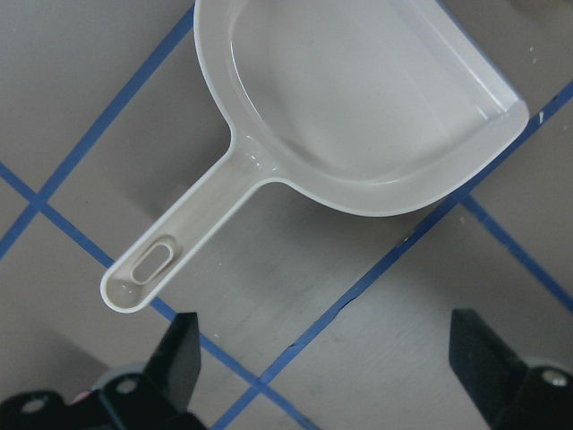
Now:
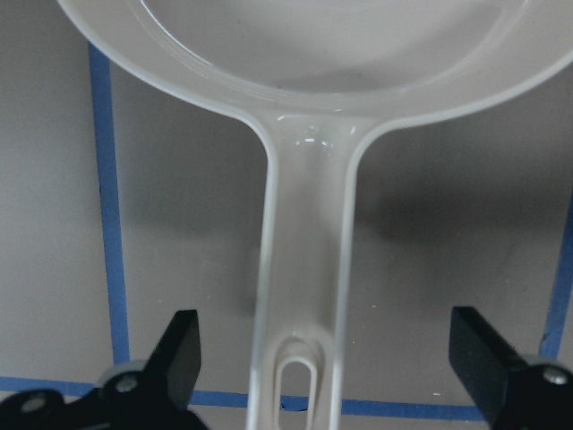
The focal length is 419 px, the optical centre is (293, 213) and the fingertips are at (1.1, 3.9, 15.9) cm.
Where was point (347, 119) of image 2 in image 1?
[276, 162]
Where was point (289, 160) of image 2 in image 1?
[236, 159]
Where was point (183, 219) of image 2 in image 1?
[156, 140]
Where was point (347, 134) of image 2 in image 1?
[270, 169]
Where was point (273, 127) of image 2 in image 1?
[240, 138]
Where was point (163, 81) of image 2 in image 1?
[208, 78]
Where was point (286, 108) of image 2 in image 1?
[256, 136]
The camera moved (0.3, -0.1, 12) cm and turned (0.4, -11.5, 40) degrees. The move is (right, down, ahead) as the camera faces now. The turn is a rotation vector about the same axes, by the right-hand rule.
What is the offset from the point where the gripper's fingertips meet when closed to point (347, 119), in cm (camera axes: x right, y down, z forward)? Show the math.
In image 1: (276, 162)
Lens distortion: small
With the camera's turn undone = (276, 162) rotated by (-0.4, 11.5, -40) degrees = (326, 159)
Disparity in y = 159 − 119 = 40 px
Pixels from centre = 159 − 213 = -54 px
Depth = (focal length × move down − pixels from centre × move ahead) ÷ disparity = (419 × (-0.1) − (-54) × 12) ÷ 40 = (-41.9 − (-648)) ÷ 40 = 606.1 ÷ 40 = 15.2 cm
Right of the camera = (x − centre x) × depth ÷ focal length = (347 − 293) × 15.2 ÷ 419 = 2.0 cm
Down from the camera = (y − centre y) × depth ÷ focal length = (119 − 213) × 15.2 ÷ 419 = -3.4 cm
From the fingertips = (right, down, depth) − fingertips = (2.0, -3.4, 15.2) − (1.1, 3.9, 15.9) = (0.9, -7.3, -0.7) cm
Between the fingers? no
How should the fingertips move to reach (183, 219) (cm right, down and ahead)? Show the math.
In image 1: (156, 140)
Lens distortion: small
With the camera's turn undone = (156, 140) rotated by (-0.4, 11.5, -40) degrees = (225, 219)
Disparity in x = 225 − 183 = 42 px
Pixels from centre = 225 − 293 = -68 px
Depth = (focal length × move right − pixels from centre × move ahead) ÷ disparity = (419 × 0.3 − (-68) × 12) ÷ 42 = (125.7 − (-816)) ÷ 42 = 941.7 ÷ 42 = 22.4 cm
Right of the camera = (x − centre x) × depth ÷ focal length = (183 − 293) × 22.4 ÷ 419 = -5.9 cm
Down from the camera = (y − centre y) × depth ÷ focal length = (219 − 213) × 22.4 ÷ 419 = 0.3 cm
From the fingertips = (right, down, depth) − fingertips = (-5.9, 0.3, 22.4) − (1.1, 3.9, 15.9) = (-7.0, -3.6, 6.5) cm
Between the fingers? no
